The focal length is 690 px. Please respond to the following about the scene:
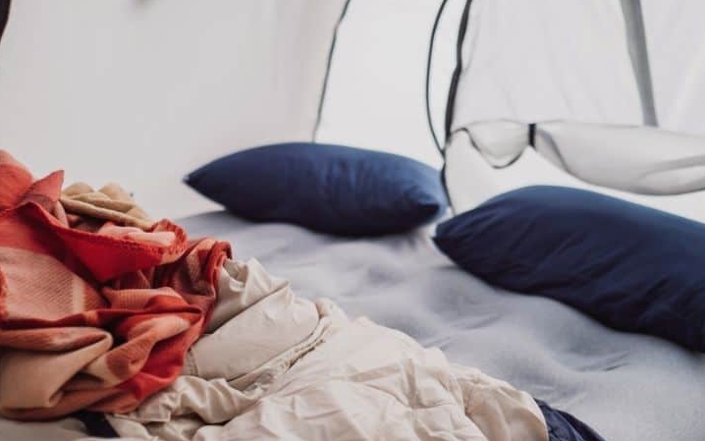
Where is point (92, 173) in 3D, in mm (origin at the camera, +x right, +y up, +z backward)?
(-693, 126, -1834)

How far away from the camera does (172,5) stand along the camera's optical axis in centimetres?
183

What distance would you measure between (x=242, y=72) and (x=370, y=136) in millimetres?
435

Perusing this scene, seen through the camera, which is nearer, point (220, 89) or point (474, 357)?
point (474, 357)

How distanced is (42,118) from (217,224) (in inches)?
19.8

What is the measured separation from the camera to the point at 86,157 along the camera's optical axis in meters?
1.81

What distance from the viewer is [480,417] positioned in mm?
908

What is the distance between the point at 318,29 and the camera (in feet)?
6.80

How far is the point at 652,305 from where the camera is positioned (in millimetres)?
1294

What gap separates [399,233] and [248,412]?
1.02m

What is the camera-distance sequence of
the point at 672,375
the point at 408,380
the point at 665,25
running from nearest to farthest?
the point at 408,380, the point at 672,375, the point at 665,25

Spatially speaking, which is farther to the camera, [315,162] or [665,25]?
[315,162]

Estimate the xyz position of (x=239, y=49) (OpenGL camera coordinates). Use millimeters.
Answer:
(-334, 503, -2022)

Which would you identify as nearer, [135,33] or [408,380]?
[408,380]

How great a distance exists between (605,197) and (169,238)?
96 centimetres

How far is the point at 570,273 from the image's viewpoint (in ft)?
4.63

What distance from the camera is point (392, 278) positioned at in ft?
5.10

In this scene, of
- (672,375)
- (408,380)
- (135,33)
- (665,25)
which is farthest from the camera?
(135,33)

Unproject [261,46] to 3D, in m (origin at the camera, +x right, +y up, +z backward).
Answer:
(-0.27, 0.52, -2.06)

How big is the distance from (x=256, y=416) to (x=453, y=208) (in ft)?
3.60

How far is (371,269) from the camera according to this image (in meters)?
1.58

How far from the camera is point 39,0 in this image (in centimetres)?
160

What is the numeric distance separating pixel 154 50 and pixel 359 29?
1.97 ft
